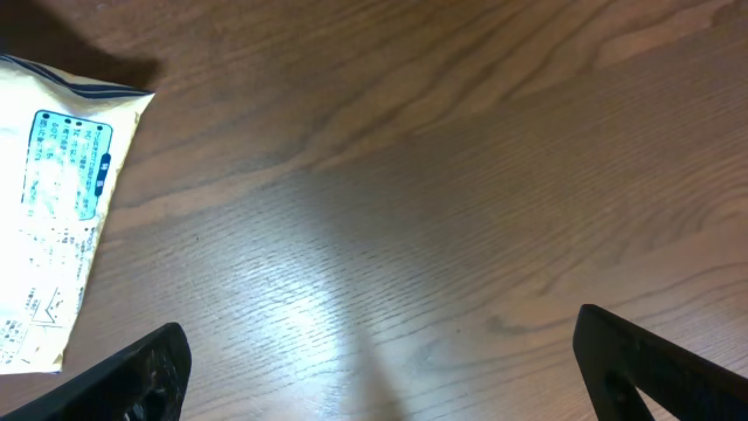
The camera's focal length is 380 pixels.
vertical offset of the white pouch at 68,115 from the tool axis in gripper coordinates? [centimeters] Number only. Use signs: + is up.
3.4
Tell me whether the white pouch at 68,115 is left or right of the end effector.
left
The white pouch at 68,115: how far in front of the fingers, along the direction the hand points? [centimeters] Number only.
12.5
